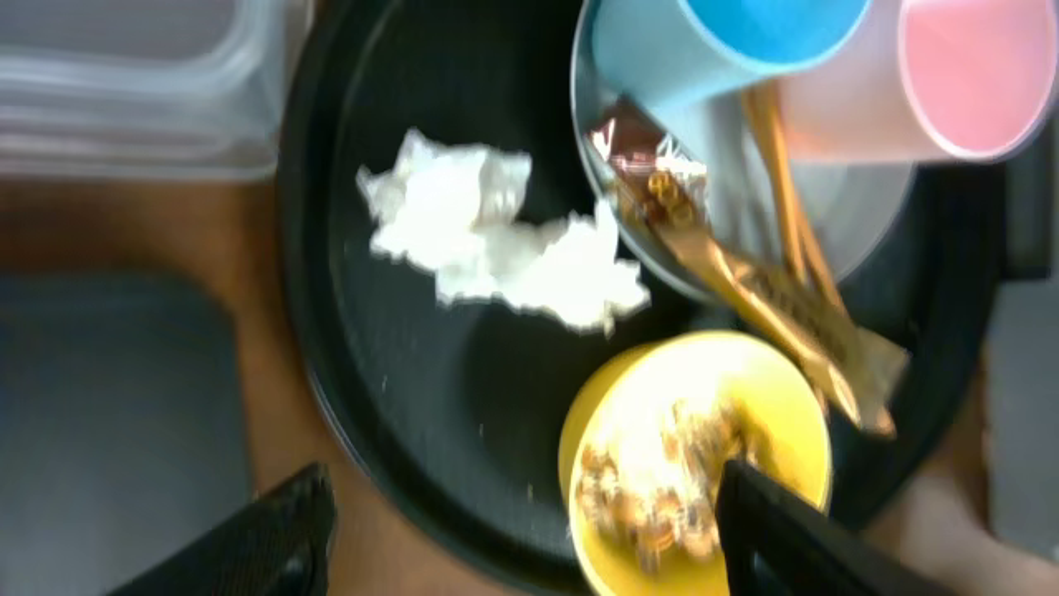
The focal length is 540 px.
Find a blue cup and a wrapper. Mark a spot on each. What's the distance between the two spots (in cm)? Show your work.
Blue cup: at (685, 50), depth ~ 17.6 cm
Wrapper: at (851, 363), depth ~ 22.1 cm
Offset in the image plane ~ 13.6 cm
Depth offset = 22.1 - 17.6 = 4.5 cm
Distance = sqrt(offset in the image plane**2 + depth offset**2) = sqrt(13.6**2 + 4.5**2) = 14.3 cm
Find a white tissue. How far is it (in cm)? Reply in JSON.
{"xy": [447, 199], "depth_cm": 19.0}
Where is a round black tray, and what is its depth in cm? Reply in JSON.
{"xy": [447, 383], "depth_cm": 23.1}
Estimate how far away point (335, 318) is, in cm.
21.1
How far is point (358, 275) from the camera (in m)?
0.218
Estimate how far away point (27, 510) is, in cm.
19.1
